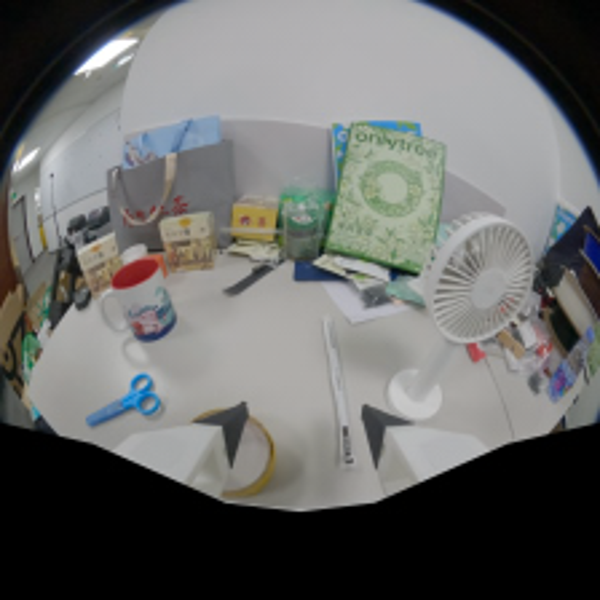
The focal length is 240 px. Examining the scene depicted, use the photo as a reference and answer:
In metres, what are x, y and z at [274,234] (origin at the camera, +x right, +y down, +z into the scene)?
(-0.054, -0.142, 0.477)

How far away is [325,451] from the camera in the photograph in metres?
0.187

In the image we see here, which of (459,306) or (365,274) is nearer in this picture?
(459,306)

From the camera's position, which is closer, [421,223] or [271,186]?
[421,223]

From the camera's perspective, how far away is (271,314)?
339 millimetres

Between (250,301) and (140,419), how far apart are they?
23.9 cm

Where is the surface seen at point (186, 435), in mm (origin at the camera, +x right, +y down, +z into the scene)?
(-49, 57, 79)

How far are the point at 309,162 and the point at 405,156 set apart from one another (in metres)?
0.220

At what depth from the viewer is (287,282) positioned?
409 mm

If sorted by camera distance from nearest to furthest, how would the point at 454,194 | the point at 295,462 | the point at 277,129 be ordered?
the point at 295,462
the point at 277,129
the point at 454,194

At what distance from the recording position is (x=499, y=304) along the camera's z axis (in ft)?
0.447

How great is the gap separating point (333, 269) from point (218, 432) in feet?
1.158

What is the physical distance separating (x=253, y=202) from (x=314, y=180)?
6.06 inches

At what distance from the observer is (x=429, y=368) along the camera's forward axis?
0.188 m

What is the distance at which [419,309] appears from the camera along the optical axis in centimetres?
36.3

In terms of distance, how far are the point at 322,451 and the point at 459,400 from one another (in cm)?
17.9

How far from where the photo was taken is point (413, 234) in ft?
1.267

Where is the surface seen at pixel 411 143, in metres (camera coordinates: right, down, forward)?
(0.220, -0.314, 0.343)

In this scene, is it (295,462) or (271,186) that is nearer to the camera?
(295,462)

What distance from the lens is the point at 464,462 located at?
4.9 centimetres

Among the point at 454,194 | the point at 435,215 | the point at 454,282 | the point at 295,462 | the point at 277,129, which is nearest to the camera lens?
the point at 454,282

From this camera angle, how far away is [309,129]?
421mm

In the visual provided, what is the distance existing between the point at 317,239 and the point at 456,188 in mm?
432
